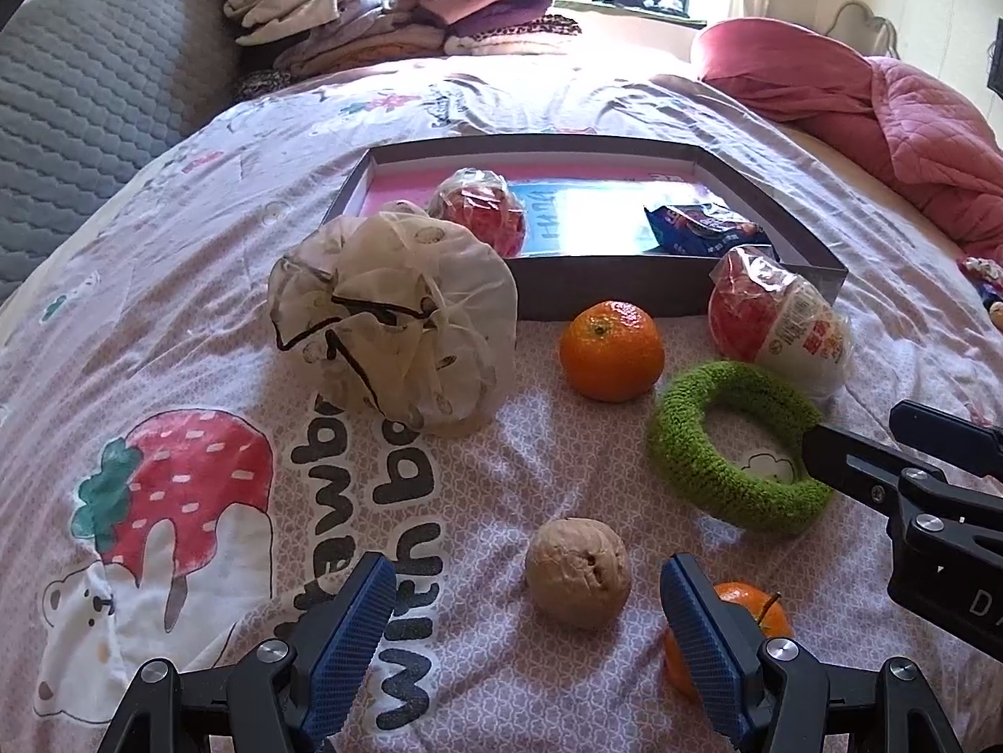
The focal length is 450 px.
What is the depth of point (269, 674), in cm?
6.3
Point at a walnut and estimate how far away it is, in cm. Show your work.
Pixel: (578, 583)
Edges: (525, 574), (629, 574)
Size in the image = 629 - 525 = 104 px
Physical size ~ 3.0 cm
Distance from the camera = focal length * physical size / size in the image = 450 * 3.0 / 104 = 13.0 cm
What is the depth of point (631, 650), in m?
0.12
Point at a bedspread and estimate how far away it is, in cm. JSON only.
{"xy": [176, 350], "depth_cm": 19.6}
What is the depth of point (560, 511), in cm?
14.9
